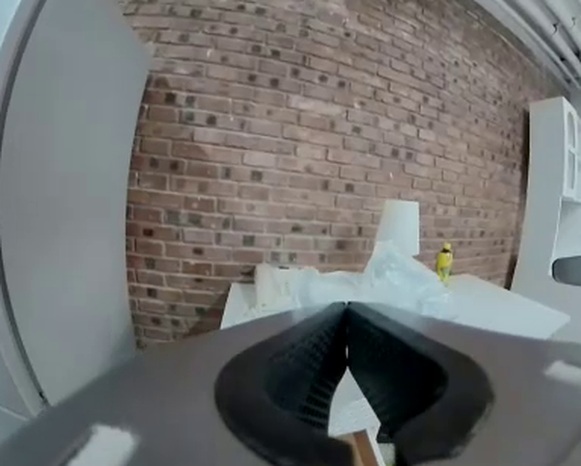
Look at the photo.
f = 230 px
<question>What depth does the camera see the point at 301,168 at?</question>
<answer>83.7 cm.</answer>
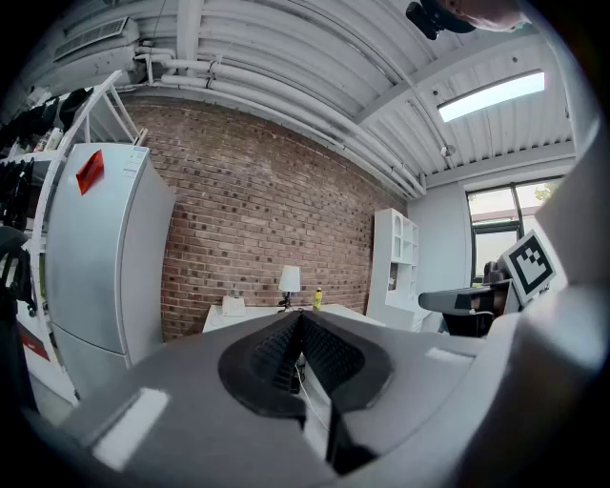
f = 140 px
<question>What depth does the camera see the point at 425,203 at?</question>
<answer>233.0 cm.</answer>
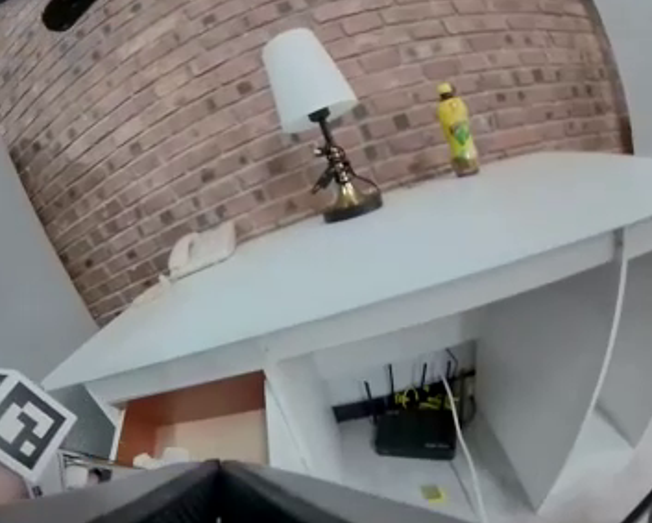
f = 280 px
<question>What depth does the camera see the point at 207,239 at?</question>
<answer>71.6 cm.</answer>
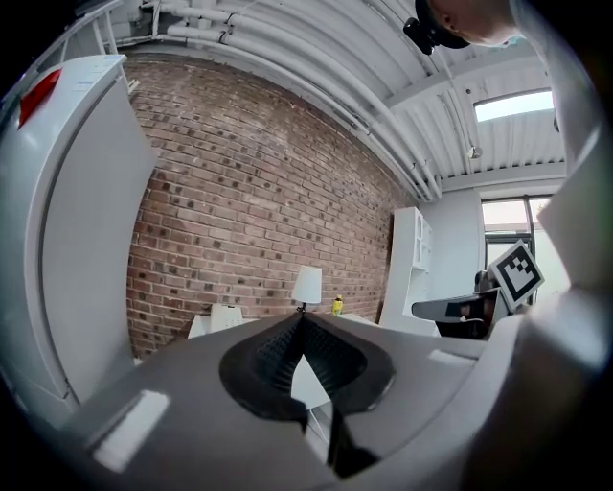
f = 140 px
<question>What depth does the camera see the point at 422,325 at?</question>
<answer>107.5 cm.</answer>
